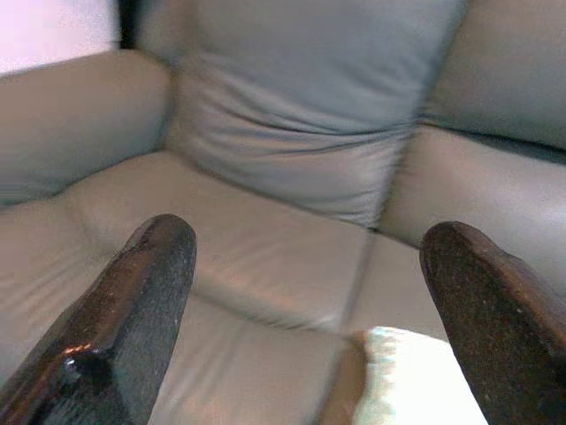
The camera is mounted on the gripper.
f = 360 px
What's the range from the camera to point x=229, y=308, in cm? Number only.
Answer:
57.9
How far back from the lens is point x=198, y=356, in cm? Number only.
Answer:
49.0
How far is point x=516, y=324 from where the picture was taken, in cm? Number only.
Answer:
6.5
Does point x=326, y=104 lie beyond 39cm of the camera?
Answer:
Yes
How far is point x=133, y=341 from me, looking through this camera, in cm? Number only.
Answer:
6.2
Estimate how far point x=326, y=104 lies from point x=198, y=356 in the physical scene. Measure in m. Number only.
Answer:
0.519
